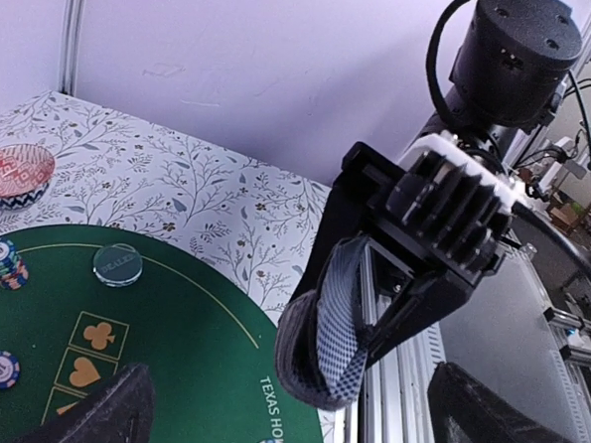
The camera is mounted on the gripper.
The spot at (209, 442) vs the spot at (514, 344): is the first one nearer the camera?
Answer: Yes.
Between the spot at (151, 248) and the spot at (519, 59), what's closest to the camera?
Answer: spot at (519, 59)
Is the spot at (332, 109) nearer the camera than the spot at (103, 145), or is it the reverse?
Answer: spot at (103, 145)
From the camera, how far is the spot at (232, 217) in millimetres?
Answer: 510
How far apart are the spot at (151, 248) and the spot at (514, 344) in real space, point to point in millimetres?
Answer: 632
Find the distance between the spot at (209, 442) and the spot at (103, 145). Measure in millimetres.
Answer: 500
